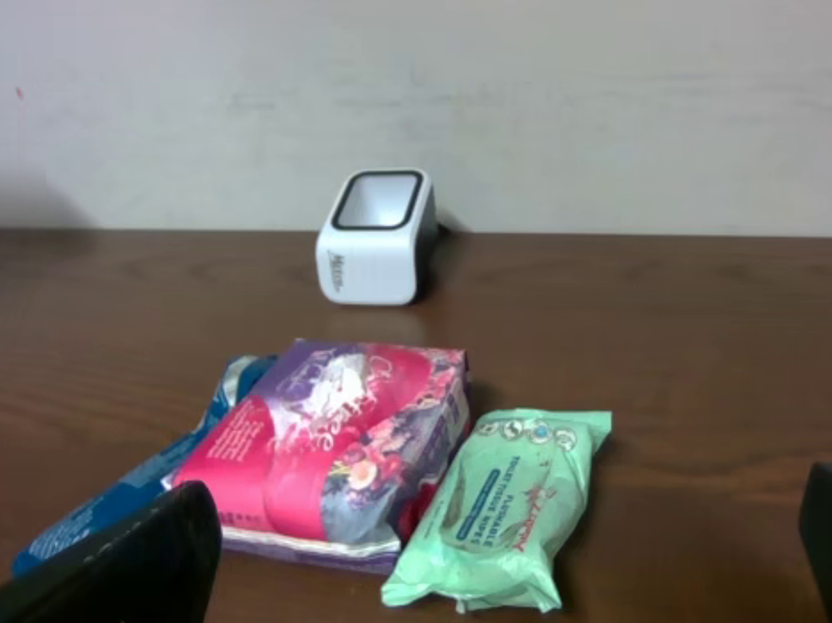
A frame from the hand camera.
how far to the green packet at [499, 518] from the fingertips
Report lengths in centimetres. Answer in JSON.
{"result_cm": 17.7}
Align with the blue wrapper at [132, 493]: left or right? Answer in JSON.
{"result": "left"}
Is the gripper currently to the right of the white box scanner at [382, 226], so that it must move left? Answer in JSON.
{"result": true}
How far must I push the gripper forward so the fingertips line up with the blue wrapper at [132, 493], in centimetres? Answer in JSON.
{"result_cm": 15.3}
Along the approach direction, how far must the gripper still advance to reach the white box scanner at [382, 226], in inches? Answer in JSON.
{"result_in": 15.6}
